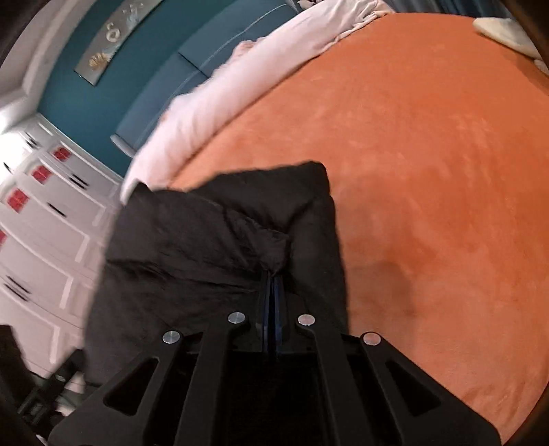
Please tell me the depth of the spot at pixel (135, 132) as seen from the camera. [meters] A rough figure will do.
~1.45 m.
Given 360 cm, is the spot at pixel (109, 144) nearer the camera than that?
Yes.
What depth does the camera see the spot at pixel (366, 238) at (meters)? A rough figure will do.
~0.16 m.
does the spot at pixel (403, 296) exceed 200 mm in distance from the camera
No.
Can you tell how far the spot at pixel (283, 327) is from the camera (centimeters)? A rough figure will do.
~7 cm.
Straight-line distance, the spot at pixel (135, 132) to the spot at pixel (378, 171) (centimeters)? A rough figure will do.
~200 cm.
